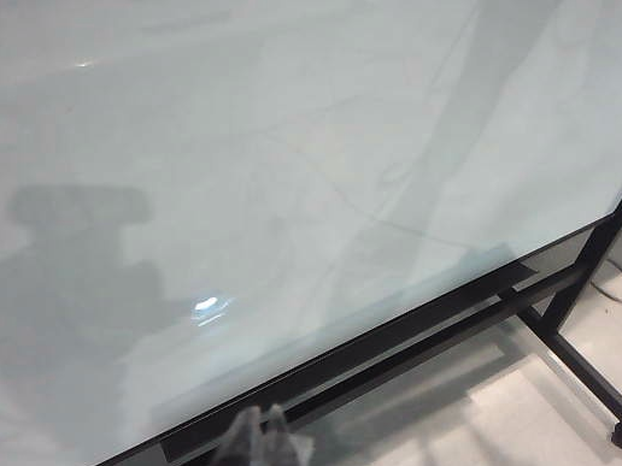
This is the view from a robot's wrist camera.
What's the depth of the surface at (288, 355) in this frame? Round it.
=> 0.64 metres
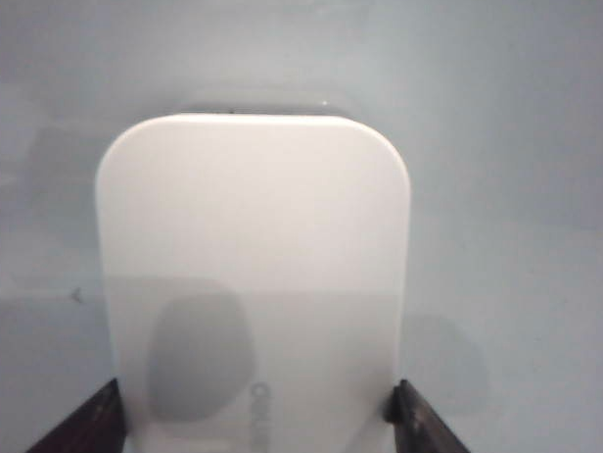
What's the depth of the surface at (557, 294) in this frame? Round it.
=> 0.13 metres
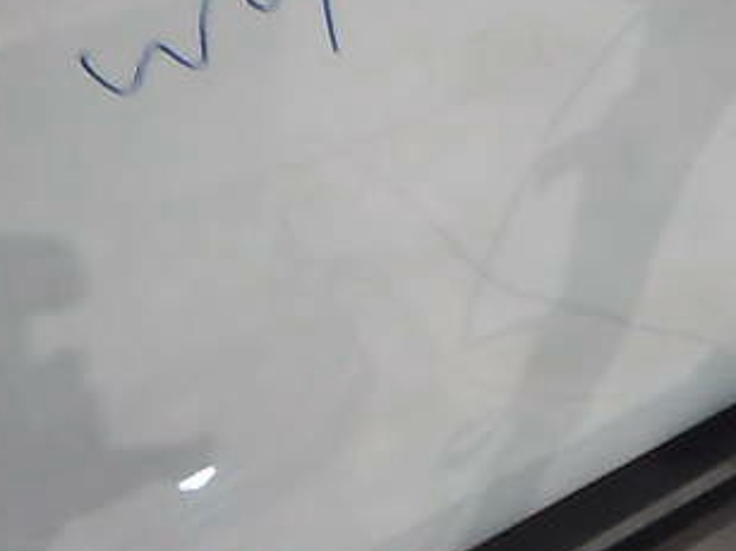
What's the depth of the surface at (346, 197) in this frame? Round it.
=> 0.49 metres
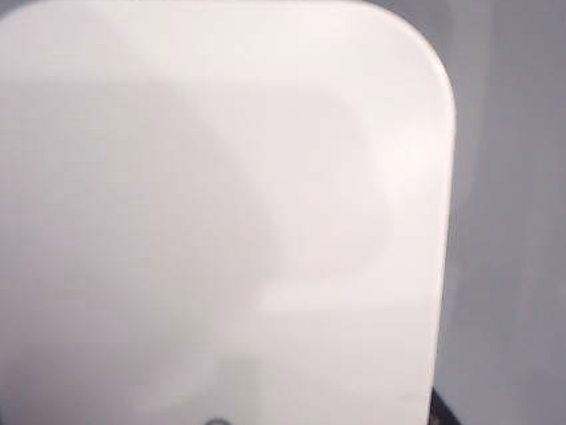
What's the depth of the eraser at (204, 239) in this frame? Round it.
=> 0.08 metres
